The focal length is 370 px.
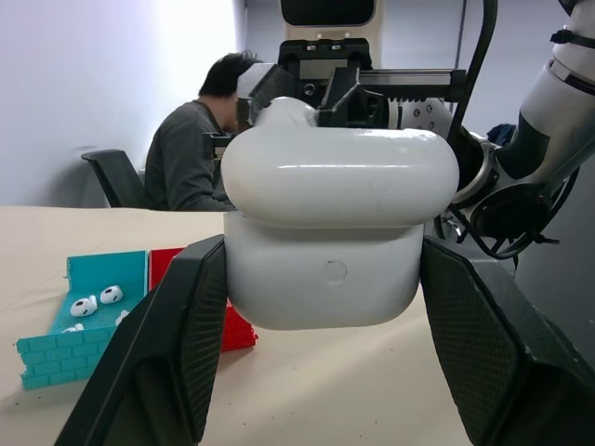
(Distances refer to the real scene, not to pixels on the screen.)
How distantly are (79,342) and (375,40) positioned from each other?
0.816 feet

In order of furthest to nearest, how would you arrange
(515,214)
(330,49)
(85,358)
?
(515,214) → (85,358) → (330,49)

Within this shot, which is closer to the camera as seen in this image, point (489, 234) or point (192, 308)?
point (192, 308)

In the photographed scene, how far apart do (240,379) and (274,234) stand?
0.20 m

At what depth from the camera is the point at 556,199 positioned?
326mm

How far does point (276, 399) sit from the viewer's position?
0.24 metres

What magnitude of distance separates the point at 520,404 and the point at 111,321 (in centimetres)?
32.2

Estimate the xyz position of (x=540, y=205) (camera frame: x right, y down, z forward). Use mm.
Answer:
(206, -15, 306)

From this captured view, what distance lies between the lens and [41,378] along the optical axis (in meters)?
0.23

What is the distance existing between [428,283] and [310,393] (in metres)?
0.18

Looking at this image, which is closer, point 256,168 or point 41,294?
point 256,168

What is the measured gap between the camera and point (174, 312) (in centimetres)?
6.5

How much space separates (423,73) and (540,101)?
0.17m

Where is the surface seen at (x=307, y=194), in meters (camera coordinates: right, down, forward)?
(0.002, -0.006, 0.076)

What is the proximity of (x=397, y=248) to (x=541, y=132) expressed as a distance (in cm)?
26.4

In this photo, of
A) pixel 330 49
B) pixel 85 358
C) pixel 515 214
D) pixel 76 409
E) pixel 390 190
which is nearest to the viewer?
pixel 76 409

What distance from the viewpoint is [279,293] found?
0.09m

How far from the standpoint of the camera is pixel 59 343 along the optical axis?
22.7 centimetres

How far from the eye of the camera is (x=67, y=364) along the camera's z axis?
0.23 metres

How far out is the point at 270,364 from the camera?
27.0 cm

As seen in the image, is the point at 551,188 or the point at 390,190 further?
the point at 551,188

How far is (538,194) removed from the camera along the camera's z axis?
11.79 inches

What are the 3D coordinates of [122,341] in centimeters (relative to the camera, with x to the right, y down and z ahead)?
(-3.0, 2.0, 6.2)
